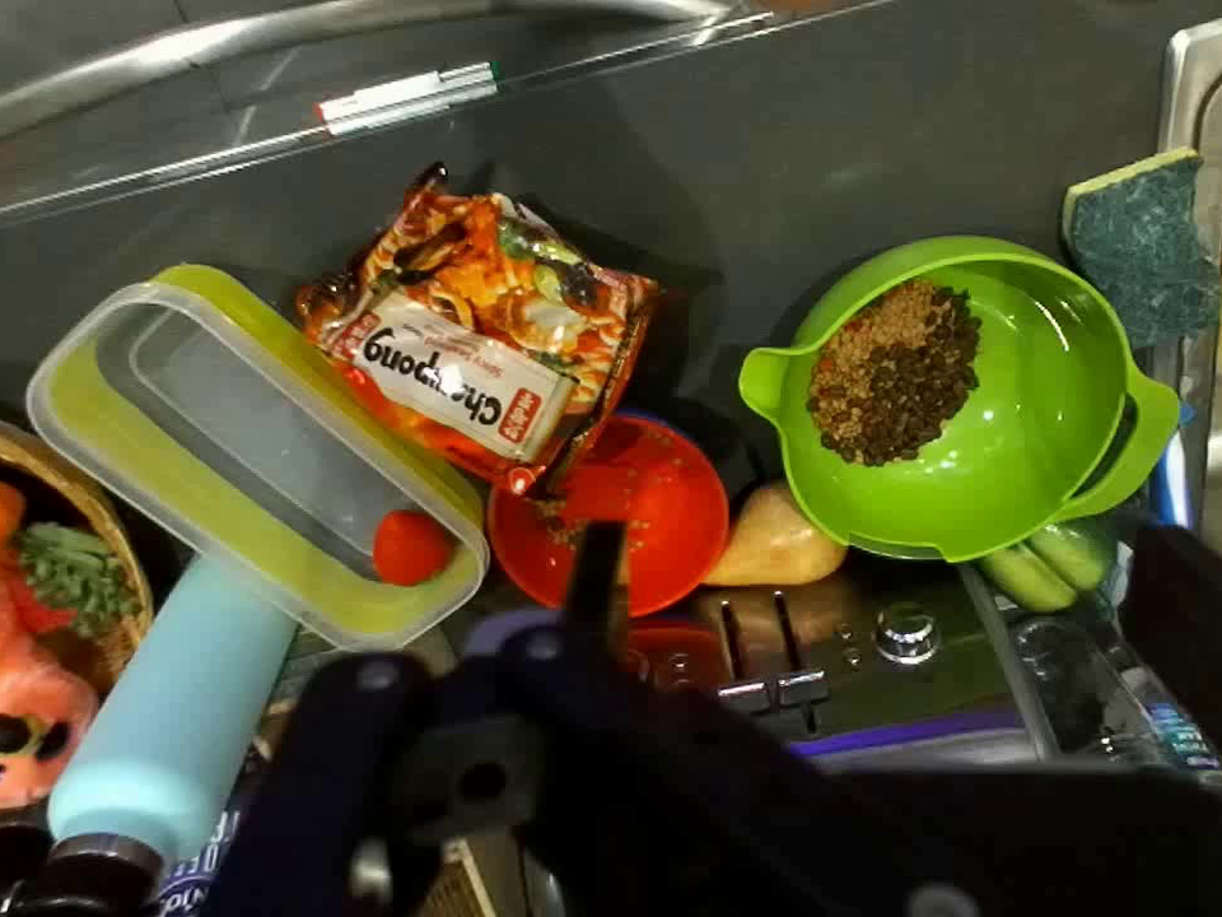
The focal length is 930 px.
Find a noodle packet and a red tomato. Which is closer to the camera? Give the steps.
Noodle packet: pixel (480, 333), depth ≈ 46.3 cm
Red tomato: pixel (411, 552), depth ≈ 55.1 cm
Comparison: 46.3 < 55.1
Answer: noodle packet
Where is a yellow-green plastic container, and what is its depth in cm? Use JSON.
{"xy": [191, 399], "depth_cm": 53.1}
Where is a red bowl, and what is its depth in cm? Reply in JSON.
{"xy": [672, 501], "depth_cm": 56.7}
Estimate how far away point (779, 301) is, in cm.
53.9
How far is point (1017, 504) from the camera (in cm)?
54.8
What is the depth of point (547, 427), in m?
0.48
